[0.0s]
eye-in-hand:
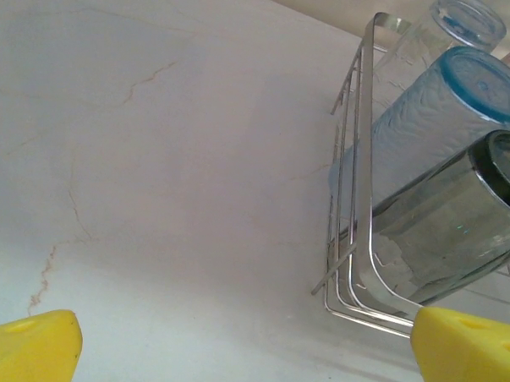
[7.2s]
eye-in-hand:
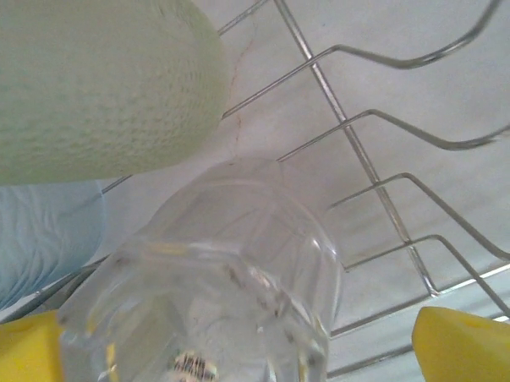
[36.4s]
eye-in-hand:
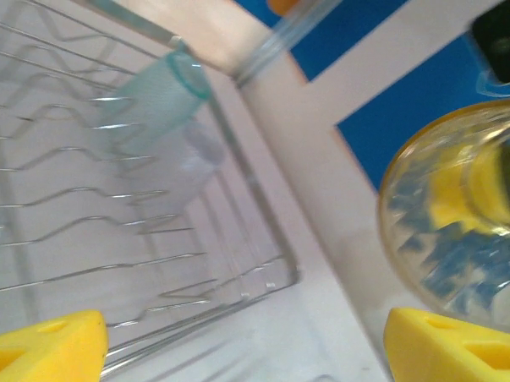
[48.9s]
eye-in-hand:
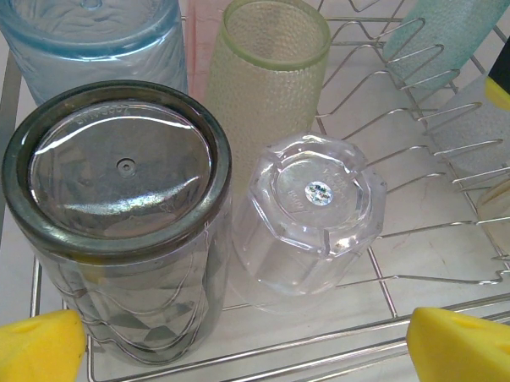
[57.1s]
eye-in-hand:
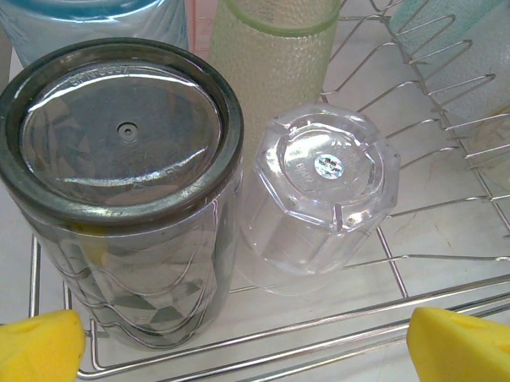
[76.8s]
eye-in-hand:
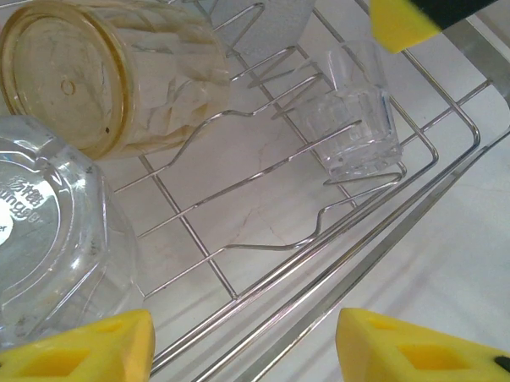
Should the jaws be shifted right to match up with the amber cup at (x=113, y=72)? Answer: no
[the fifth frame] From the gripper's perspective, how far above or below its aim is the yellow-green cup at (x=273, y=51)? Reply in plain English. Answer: Around 7 cm up, I think.
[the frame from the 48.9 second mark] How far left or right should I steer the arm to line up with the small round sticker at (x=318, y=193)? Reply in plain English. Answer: I'd say 3 cm to the right.
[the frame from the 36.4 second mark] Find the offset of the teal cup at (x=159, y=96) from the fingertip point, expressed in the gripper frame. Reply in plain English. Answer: The teal cup at (x=159, y=96) is 8 cm to the left, 3 cm up and 25 cm forward.
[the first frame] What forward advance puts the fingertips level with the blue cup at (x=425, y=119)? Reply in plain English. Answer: 15 cm along the approach axis.
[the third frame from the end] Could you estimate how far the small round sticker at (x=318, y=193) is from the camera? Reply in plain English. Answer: Roughly 16 cm from the viewpoint.
